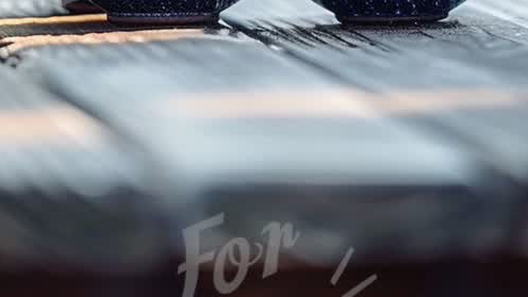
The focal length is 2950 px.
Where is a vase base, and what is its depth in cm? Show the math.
Location: (164, 21)
Edge pixels: (109, 21), (218, 21)
Apparent span = 218 - 109 = 109 px
True span: about 4.6 cm
Distance = focal length * true span / apparent span = 2950 * 4.6 / 109 = 124.5 cm
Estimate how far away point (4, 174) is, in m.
0.93
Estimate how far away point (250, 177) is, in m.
0.93
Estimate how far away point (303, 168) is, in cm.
93.2
